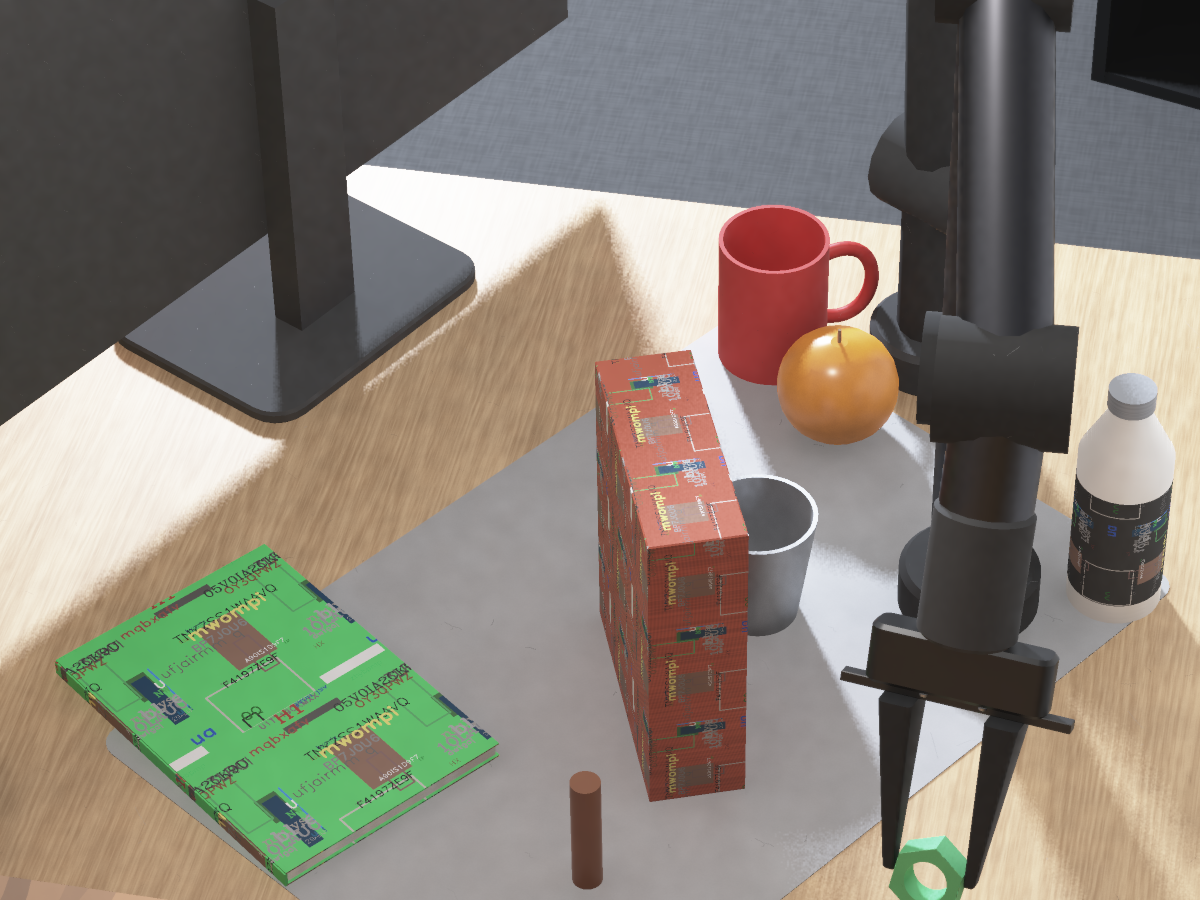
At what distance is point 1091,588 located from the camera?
8.075 ft

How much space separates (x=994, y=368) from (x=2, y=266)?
700 millimetres

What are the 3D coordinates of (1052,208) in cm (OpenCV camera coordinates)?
(24.5, -13.1, 210.5)

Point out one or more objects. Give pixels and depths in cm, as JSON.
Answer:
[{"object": "nut", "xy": [935, 855], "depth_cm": 218.0}, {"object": "mug", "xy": [778, 286], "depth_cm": 259.8}]

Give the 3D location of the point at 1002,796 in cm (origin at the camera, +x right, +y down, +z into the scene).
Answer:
(22.4, 19.3, 216.4)

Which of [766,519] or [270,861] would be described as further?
[766,519]

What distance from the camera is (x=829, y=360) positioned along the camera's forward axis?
2561 mm

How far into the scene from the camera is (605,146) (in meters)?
4.176

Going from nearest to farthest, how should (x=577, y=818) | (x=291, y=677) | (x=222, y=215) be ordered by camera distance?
(x=577, y=818)
(x=291, y=677)
(x=222, y=215)

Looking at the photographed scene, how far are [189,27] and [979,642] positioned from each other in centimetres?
71.0

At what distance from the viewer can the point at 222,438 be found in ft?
8.604

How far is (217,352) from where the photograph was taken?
2.675m

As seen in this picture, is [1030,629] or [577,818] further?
[1030,629]

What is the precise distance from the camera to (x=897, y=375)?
2.588 meters

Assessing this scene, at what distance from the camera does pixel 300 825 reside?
7.664ft

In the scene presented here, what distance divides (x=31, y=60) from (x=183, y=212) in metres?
0.217

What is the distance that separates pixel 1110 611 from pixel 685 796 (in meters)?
0.311

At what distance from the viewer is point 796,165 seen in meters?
4.146
